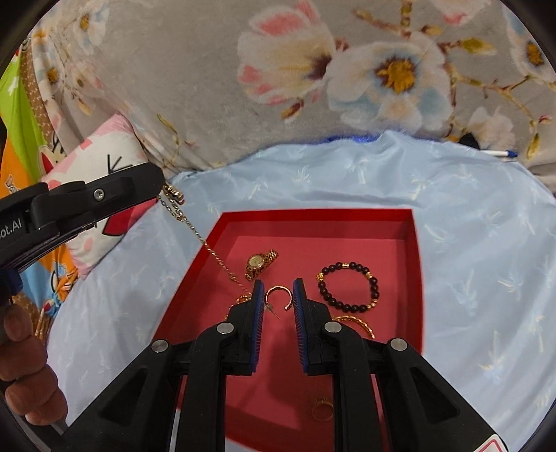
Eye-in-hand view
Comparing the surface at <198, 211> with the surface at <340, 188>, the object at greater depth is the surface at <198, 211>.
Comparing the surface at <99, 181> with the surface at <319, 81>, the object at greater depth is the surface at <319, 81>.
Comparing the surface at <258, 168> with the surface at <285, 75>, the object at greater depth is the surface at <258, 168>.
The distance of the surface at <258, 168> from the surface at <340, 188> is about 17.5 centimeters.
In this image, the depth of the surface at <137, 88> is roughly 31.9 centimeters.
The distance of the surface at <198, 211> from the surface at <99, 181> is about 32.3 centimeters.
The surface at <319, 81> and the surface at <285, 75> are 5.8 centimeters apart.
